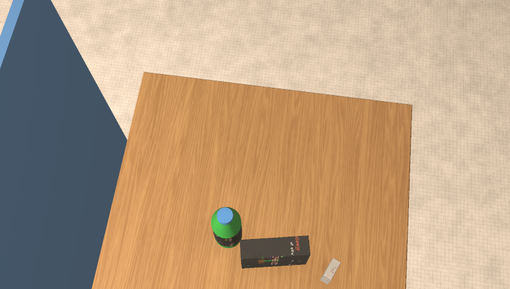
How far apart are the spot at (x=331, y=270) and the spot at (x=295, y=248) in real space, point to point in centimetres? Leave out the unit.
9

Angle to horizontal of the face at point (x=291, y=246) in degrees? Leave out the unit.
0

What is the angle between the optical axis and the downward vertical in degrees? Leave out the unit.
22

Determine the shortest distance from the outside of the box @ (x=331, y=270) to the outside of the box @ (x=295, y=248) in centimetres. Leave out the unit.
4

